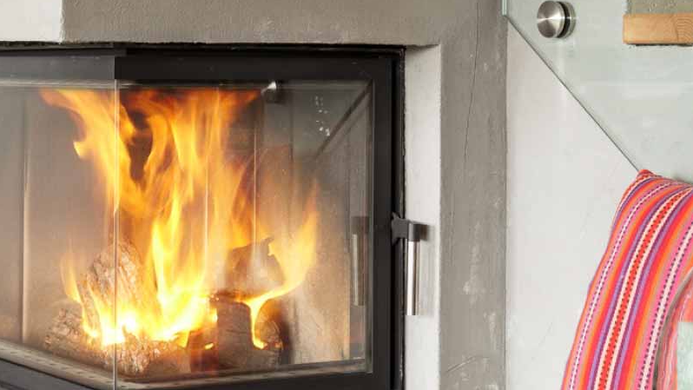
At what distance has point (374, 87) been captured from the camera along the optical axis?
3.11 meters

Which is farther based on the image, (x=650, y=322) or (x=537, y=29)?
(x=537, y=29)

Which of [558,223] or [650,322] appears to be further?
[558,223]

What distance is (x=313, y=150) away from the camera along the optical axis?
10.1ft

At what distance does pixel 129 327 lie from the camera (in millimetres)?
2923

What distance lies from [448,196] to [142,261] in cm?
62

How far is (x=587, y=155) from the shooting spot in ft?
9.85

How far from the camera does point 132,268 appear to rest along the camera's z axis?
2909 mm

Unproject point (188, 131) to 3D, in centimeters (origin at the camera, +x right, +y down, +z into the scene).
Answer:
(-30, -12, 293)

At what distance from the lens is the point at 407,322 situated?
3.16 metres

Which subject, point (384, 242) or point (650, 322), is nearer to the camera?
point (650, 322)

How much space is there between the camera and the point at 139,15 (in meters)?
2.73

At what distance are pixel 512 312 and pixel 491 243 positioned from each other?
15 centimetres

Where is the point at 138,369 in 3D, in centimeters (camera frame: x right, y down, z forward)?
(-39, 33, 291)

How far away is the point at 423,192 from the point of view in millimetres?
3121

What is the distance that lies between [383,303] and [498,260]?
257mm

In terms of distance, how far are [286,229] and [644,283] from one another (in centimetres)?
79

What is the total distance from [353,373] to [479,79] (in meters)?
0.64

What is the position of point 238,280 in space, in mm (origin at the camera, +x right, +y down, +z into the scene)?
(-212, 168, 3035)

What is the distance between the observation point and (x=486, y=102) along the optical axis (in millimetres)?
3156

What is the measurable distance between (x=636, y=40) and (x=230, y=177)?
816mm
